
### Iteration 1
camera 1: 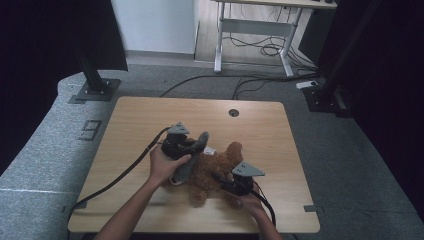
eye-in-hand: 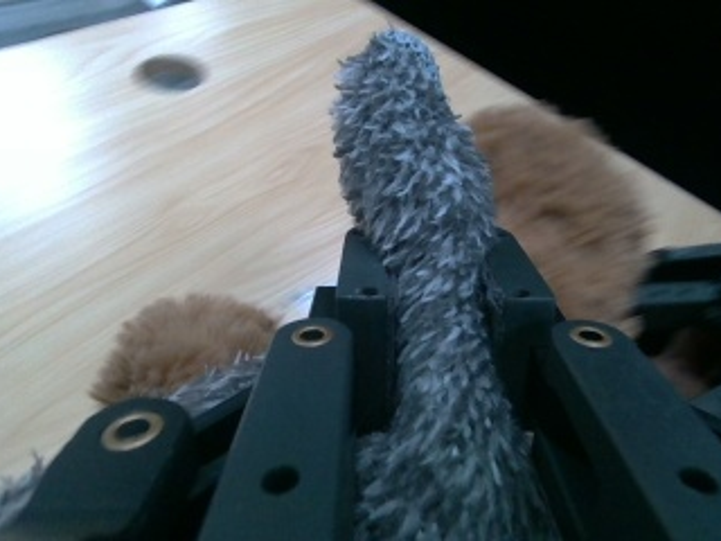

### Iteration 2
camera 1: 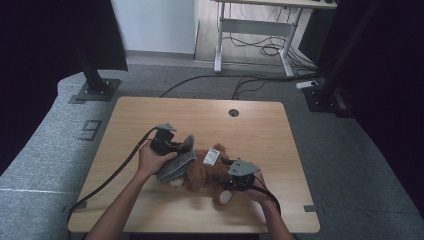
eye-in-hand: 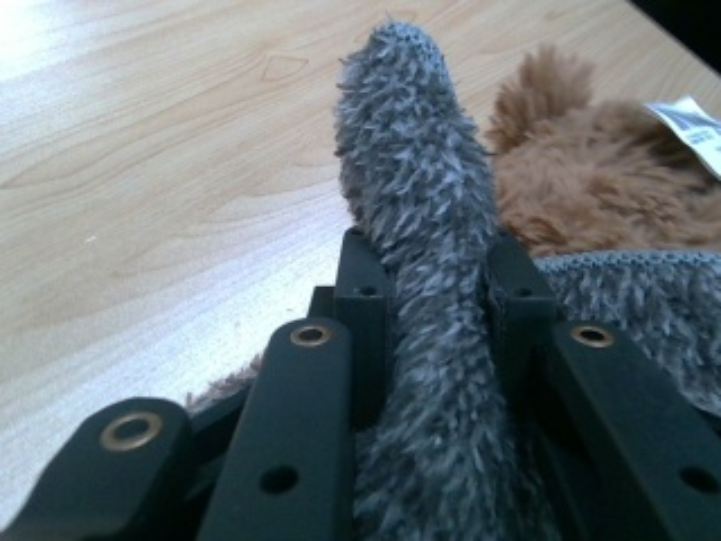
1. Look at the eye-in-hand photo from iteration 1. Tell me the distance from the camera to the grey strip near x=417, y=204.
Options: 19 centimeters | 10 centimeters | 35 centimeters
10 centimeters
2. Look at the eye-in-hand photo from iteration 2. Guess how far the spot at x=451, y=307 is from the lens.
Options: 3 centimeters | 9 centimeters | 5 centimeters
9 centimeters
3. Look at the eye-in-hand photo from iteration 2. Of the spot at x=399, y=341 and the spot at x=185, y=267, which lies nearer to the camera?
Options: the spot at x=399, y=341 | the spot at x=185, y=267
the spot at x=399, y=341
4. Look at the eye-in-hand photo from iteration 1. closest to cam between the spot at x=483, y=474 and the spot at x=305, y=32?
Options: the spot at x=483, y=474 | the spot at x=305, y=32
the spot at x=483, y=474
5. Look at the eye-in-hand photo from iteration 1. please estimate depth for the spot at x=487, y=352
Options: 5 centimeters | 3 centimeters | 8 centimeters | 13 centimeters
8 centimeters
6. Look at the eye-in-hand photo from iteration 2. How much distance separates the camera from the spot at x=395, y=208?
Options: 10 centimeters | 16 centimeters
10 centimeters
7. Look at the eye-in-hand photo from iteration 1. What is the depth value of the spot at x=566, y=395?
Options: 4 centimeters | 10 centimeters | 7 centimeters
7 centimeters
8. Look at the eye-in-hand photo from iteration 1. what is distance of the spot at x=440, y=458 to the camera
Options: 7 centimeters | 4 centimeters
7 centimeters
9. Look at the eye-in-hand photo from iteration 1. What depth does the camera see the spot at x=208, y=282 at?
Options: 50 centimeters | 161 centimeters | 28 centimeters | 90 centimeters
28 centimeters
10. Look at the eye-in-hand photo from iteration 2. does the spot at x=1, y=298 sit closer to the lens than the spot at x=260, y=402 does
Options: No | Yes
No
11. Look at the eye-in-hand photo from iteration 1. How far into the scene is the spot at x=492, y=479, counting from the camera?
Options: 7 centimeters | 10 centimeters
7 centimeters
